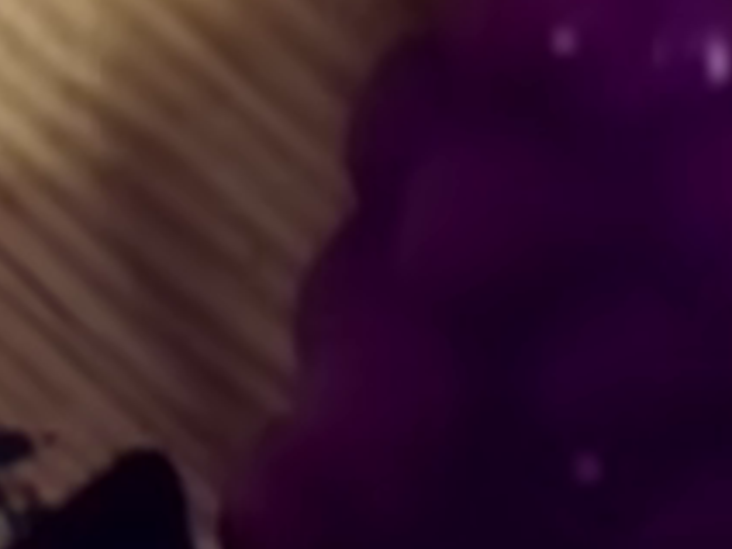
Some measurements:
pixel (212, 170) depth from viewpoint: 15 centimeters
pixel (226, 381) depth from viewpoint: 16 centimeters
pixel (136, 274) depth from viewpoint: 15 centimeters
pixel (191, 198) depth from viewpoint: 15 centimeters
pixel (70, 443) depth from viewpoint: 17 centimeters
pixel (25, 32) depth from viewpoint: 14 centimeters
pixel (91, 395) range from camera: 16 centimeters
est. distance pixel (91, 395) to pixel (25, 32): 4 centimeters
